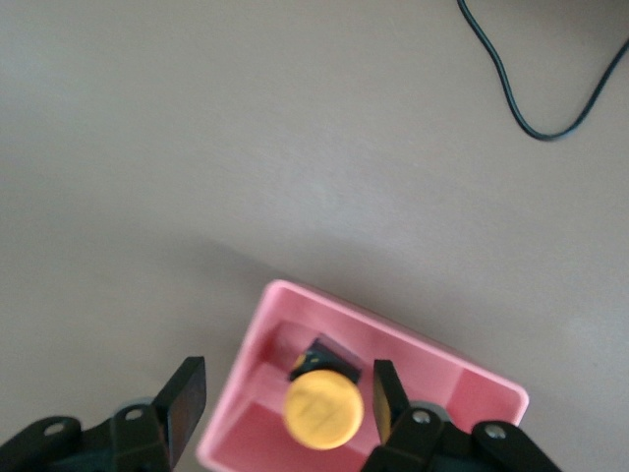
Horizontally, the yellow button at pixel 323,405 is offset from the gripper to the right.
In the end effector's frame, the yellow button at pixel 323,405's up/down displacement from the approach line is 1 inch down.
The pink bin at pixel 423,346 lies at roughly 8 inches from the camera.
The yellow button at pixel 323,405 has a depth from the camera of 7 inches.
